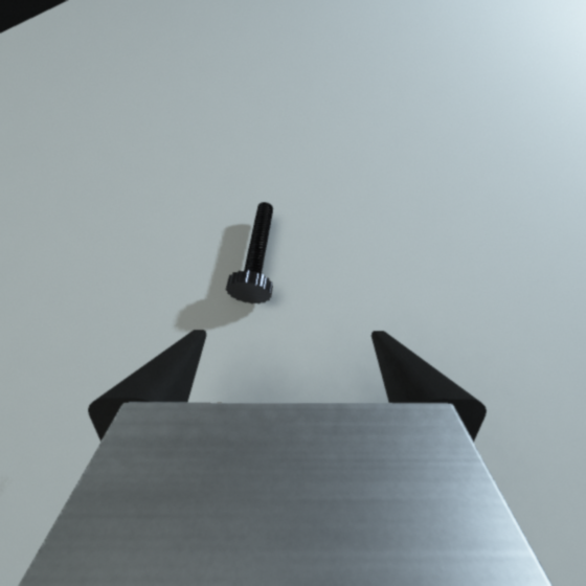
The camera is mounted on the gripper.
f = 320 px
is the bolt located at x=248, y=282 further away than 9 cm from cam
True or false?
true
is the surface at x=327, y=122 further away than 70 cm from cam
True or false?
false
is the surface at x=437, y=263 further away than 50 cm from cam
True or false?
false
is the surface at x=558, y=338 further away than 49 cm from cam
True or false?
false
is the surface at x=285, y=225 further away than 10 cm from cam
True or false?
true
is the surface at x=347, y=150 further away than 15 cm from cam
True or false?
true
